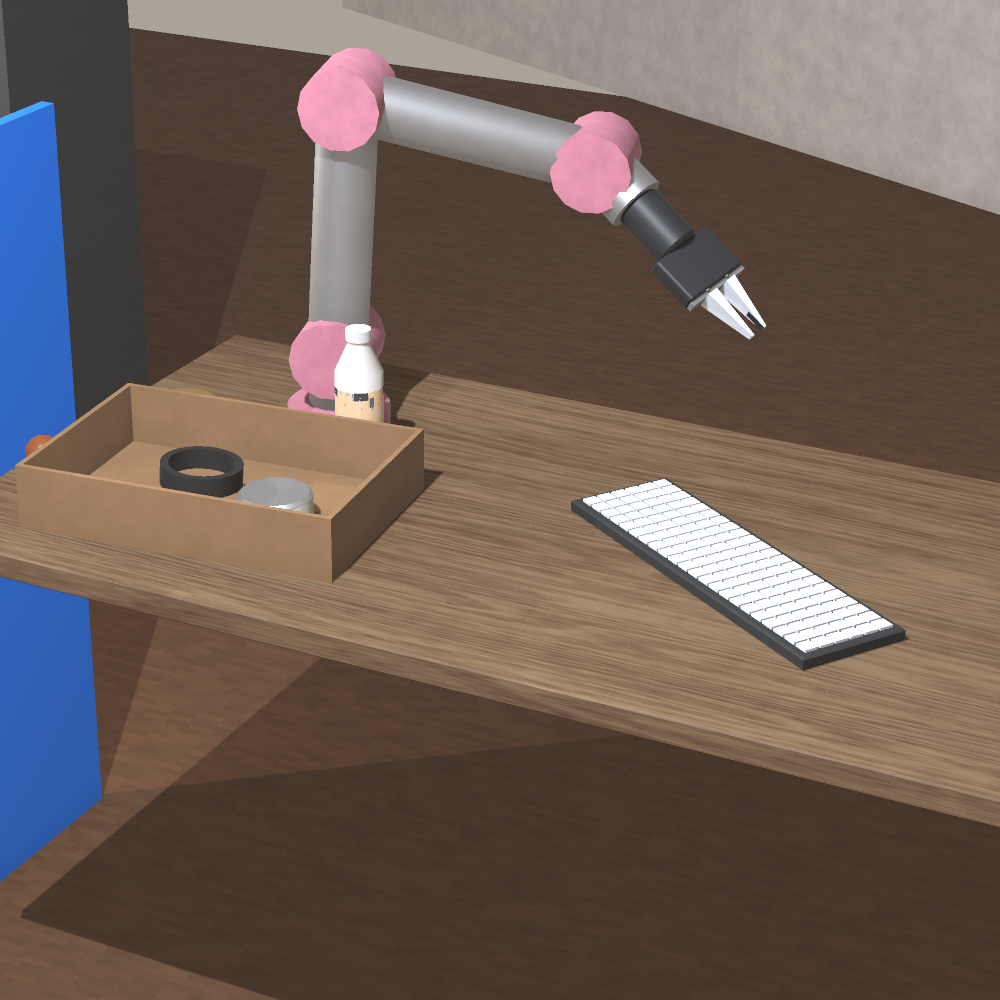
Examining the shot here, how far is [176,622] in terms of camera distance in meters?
4.282

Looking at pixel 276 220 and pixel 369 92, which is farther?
pixel 276 220

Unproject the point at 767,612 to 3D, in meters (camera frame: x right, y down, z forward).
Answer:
(0.275, 0.116, 2.544)

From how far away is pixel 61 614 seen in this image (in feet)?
11.680

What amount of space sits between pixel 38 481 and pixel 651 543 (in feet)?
2.218

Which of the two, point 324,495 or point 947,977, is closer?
point 324,495

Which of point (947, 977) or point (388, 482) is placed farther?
point (947, 977)

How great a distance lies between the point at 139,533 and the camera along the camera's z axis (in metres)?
2.699

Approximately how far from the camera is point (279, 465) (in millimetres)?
2905

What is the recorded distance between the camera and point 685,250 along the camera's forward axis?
2.884 m

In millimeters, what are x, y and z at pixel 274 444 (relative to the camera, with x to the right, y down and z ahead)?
(-264, -65, 2897)

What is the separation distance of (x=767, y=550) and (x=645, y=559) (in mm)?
132

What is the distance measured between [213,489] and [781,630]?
660mm

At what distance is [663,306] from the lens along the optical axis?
18.800 feet

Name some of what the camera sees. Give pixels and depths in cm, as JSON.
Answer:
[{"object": "keyboard", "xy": [738, 573], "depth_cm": 262.5}]

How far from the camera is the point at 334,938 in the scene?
3.431m

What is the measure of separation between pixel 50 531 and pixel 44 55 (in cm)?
146.4

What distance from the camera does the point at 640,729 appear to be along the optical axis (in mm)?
2398
